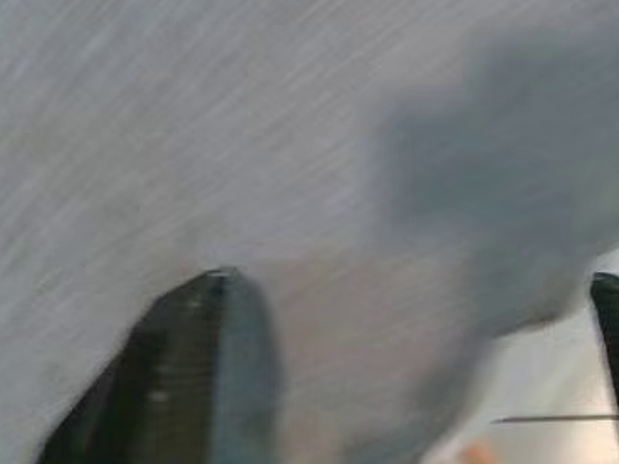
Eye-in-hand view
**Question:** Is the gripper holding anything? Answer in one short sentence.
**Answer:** No, there is nothing visible between the gripper's fingers.

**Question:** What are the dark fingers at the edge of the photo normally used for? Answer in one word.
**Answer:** Gripping

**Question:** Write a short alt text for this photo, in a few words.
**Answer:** Blurry close-up of a grey surface with dark gripper fingers

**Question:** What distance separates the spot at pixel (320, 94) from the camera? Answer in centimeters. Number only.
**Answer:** 12.6

